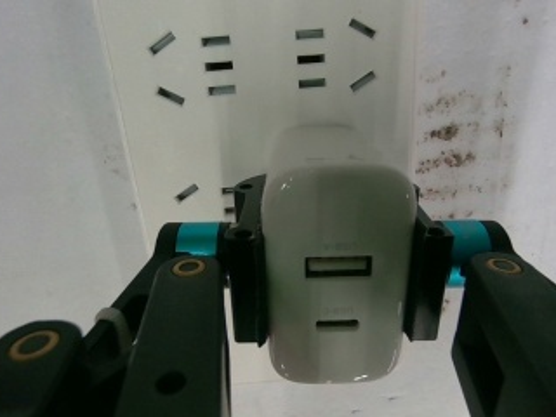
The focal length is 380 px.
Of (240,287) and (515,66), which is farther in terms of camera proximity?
(515,66)

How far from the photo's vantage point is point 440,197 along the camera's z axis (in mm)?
147

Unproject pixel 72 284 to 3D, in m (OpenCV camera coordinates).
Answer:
(-0.084, 0.031, 0.156)

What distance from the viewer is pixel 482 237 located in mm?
86

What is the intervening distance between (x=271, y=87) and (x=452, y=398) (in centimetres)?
17.3

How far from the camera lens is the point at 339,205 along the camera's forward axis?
78 mm

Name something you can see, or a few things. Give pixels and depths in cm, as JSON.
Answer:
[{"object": "power strip", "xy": [258, 96], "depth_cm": 10.6}, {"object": "white USB charger", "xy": [334, 278], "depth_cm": 8.4}]

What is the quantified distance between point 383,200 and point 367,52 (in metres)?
0.048

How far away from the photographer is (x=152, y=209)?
116 mm

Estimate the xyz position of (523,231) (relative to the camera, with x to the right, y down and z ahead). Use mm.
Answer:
(102, 10, 153)

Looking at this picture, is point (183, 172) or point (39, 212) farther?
point (39, 212)

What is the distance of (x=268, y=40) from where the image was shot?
0.331 feet

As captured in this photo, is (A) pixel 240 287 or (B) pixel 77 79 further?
(B) pixel 77 79

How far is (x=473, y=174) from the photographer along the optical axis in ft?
0.474

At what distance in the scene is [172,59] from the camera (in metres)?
0.102

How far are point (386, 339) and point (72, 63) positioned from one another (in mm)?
130

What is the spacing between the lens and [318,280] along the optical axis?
8.4 cm

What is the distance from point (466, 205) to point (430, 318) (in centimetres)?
7.9
